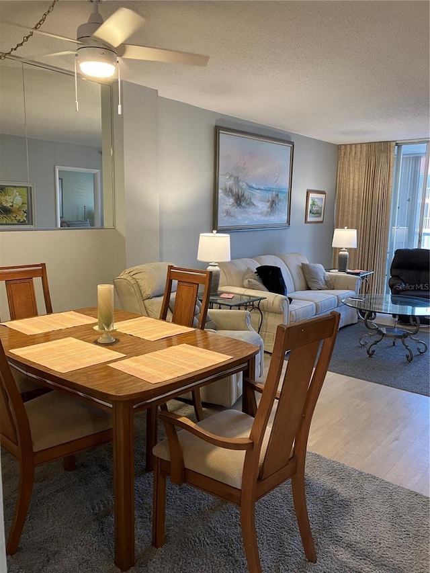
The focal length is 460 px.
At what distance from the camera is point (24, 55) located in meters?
3.32

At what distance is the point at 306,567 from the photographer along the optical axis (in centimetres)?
183

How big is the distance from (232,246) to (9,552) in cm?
411

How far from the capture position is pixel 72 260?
13.0 feet

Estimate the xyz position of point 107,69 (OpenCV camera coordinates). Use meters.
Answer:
(-0.56, -1.14, 2.43)

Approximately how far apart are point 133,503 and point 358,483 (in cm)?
126

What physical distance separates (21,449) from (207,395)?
5.34 ft

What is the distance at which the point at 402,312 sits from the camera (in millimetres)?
4387

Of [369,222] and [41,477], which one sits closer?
[41,477]

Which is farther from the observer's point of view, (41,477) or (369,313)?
(369,313)

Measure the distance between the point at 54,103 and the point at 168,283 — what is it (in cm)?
189

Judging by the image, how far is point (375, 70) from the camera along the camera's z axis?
3.47m

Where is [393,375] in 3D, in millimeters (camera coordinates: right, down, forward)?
(1566, 785, 4047)

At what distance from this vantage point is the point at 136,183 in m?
4.17

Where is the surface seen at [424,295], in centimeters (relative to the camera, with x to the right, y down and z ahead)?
(263, 11, 577)

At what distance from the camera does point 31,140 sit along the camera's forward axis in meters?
3.55

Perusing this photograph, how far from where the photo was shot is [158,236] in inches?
176

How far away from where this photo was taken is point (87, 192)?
3.99 m

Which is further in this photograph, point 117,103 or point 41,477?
point 117,103

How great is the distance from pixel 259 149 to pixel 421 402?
3.50 meters

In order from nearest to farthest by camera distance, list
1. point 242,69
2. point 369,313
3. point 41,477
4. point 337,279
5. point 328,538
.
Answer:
point 328,538 < point 41,477 < point 242,69 < point 369,313 < point 337,279

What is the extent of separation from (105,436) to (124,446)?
1.21 ft

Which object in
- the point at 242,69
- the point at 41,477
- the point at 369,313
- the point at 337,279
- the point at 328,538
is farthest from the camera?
the point at 337,279
